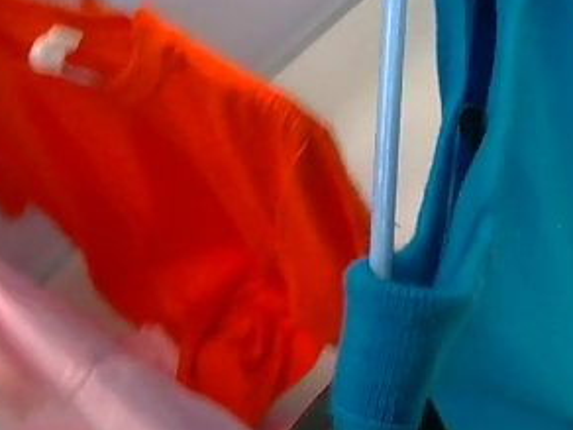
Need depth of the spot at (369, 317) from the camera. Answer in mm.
Around 99mm.
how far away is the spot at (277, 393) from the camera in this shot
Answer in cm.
Around 63.1cm.
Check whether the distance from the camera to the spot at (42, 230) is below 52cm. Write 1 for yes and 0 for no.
0
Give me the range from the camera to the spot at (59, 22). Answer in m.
Around 0.527m.
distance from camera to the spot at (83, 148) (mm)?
Around 616mm.
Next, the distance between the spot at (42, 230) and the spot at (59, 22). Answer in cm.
Around 35.9cm.
